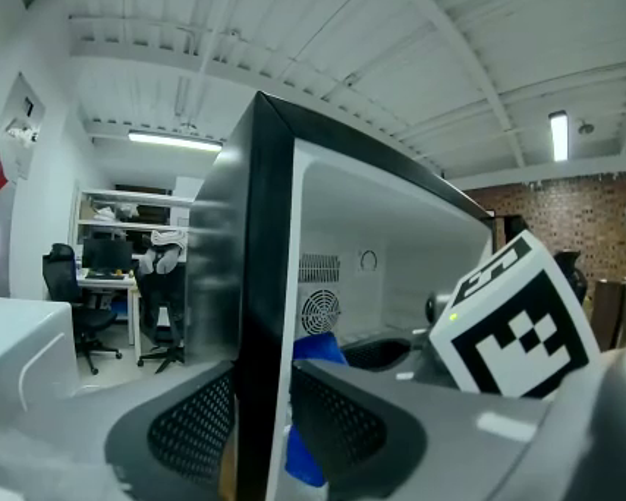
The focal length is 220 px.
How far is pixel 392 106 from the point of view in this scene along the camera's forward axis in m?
2.354

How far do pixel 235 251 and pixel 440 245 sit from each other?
0.393 metres

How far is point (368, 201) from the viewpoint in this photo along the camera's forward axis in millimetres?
167

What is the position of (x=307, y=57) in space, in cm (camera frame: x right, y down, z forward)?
(3.5, -174.9, 165.5)

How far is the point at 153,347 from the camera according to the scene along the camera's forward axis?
175.8cm

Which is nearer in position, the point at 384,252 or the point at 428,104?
the point at 384,252

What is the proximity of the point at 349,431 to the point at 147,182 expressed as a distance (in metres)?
4.706

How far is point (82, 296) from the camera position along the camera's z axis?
5.438ft

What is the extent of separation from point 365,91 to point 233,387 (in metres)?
2.776

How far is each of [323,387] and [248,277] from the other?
0.197 ft

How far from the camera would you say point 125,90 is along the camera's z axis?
1592 mm

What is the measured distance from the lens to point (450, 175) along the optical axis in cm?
403.3

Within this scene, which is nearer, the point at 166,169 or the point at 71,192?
the point at 71,192

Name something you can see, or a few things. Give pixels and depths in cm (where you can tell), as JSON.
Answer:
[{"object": "ribbed metal ceiling", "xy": [223, 0]}, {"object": "bare brick wall", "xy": [546, 208]}, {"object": "desk", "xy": [104, 284], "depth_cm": 177.1}]

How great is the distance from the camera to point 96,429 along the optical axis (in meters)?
0.029

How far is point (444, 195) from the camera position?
20.5cm

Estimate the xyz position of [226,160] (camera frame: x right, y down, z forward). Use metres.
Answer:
(-0.050, -0.055, 0.120)
